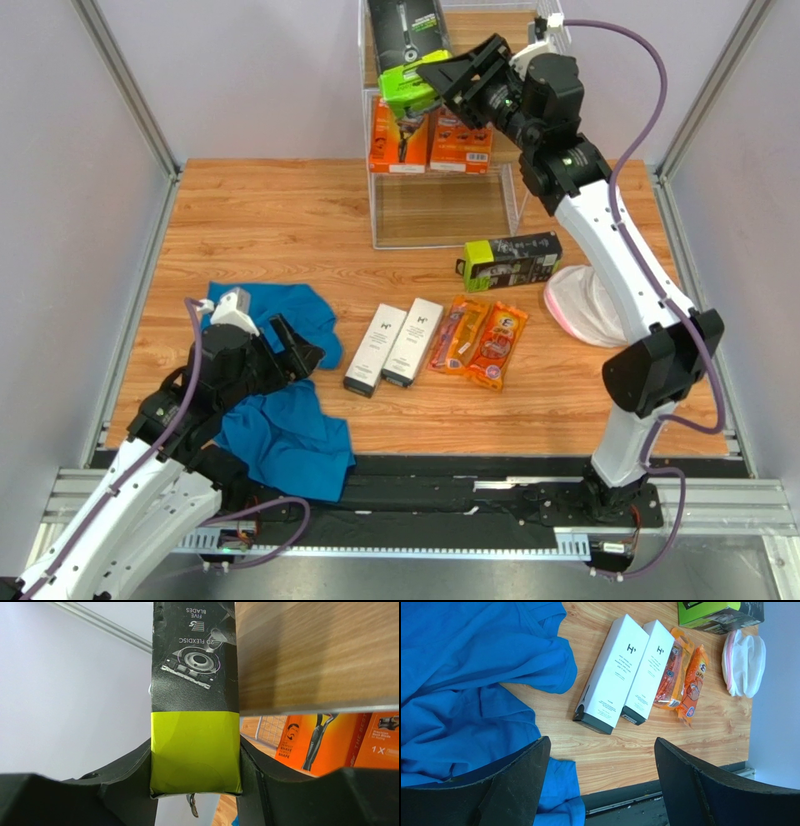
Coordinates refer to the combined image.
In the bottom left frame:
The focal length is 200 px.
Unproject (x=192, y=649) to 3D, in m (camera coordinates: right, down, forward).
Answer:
(-0.002, -0.036, 0.112)

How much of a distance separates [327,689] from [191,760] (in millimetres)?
86

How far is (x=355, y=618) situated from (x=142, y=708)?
2.232 ft

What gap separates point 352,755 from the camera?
21.7 centimetres

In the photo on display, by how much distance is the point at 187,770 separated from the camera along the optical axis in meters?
0.10

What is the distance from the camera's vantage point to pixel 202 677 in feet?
0.36

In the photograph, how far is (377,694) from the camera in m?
0.09

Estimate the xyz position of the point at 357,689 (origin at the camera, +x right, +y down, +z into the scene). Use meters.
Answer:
(0.080, -0.012, 0.099)

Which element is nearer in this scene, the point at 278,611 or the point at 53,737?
the point at 278,611

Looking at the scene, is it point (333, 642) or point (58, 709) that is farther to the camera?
point (58, 709)

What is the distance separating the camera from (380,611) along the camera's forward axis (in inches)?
4.01

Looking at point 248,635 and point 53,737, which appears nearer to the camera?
point 248,635

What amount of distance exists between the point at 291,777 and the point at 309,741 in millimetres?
235

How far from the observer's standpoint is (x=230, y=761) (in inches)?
4.18

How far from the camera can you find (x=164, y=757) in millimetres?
105

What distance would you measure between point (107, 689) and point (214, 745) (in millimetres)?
662

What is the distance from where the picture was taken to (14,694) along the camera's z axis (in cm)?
57.9
